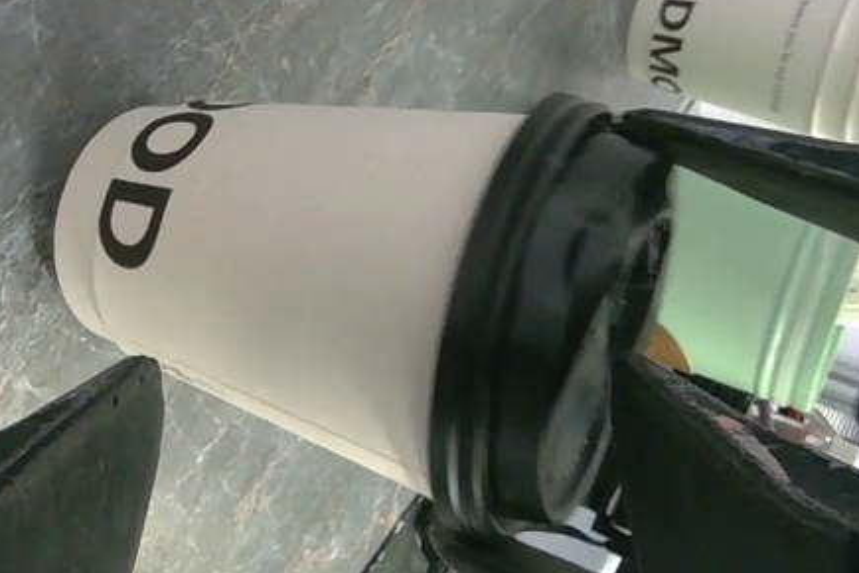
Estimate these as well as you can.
> Horizontal alignment with the black lid requires moving which way, left or right?
Right.
> By how much, and which way, is the lidless white cup at <824, 56> off to the side of the gripper (cm)? A rough figure will do. Say it as you would aloud.
Right: twenty-two centimetres.
> Quick check: fingertips to the lidless white cup at <824, 56>, along the approach axis, how far (cm)? A rough figure will do. Say it as you would aloud.
Twenty-seven centimetres.
